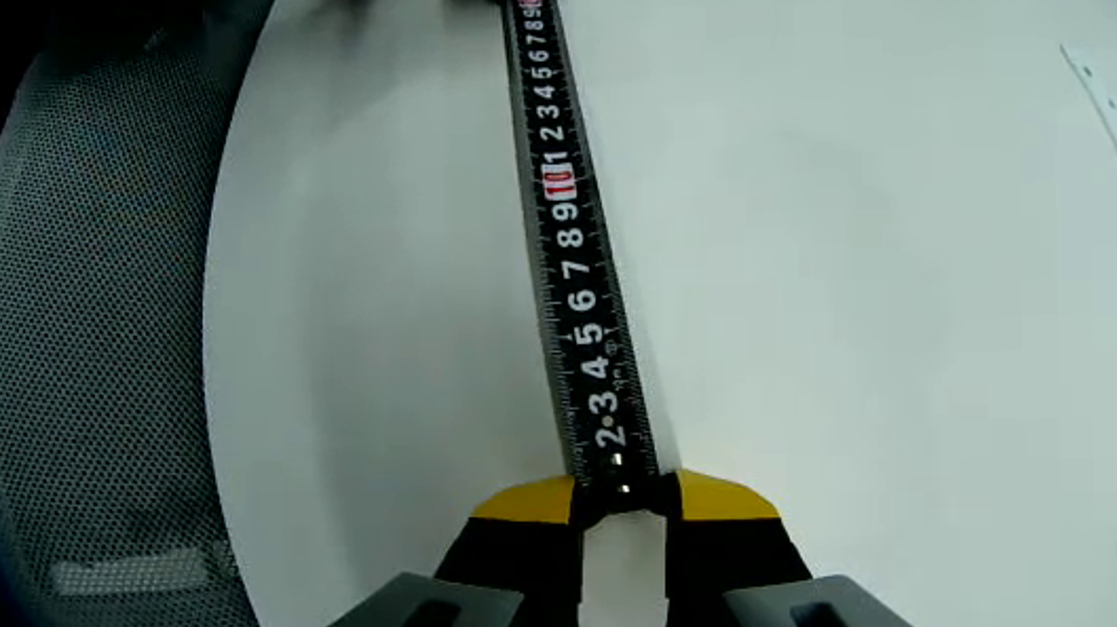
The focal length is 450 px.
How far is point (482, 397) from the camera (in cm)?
13.2
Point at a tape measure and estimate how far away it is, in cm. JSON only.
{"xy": [581, 311], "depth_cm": 11.9}
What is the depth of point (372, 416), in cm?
13.0
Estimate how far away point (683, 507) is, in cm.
8.7
